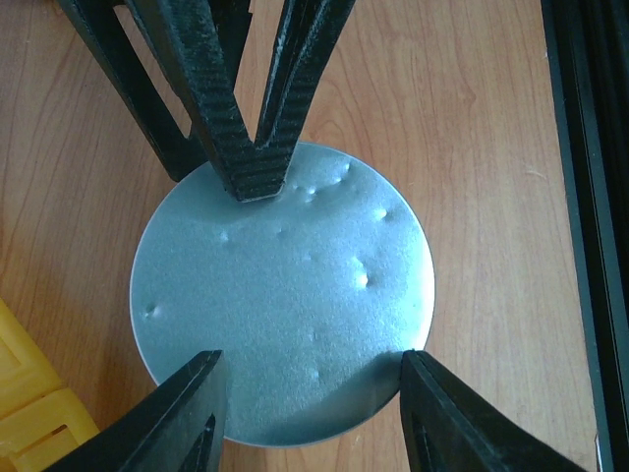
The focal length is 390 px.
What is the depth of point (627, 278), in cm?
19.7
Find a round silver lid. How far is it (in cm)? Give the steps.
Pixel: (309, 282)
Endpoints: (134, 332), (432, 264)
Size in pixels = sqrt((432 - 134)^2 + (332 - 264)^2) = 306 px
Real size: about 8.1 cm
Distance from the camera = focal length * real size / size in pixels = 390 * 8.1 / 306 = 10.3 cm
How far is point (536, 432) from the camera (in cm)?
18.0
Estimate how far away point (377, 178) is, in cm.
11.1
